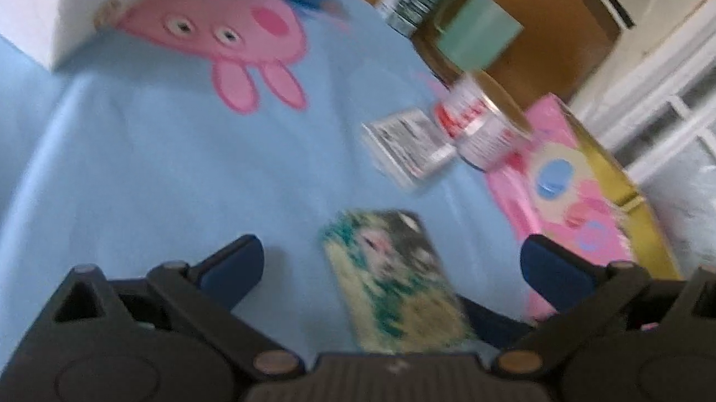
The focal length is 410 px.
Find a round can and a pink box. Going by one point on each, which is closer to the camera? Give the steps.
Round can: at (487, 128), depth ≈ 33.2 cm
Pink box: at (548, 192), depth ≈ 39.7 cm
Comparison: 33.2 < 39.7
Closer: round can
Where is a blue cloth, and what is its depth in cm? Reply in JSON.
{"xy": [114, 160], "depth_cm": 12.7}
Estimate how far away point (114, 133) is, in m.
0.133
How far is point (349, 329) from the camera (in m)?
0.158
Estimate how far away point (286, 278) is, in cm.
15.4
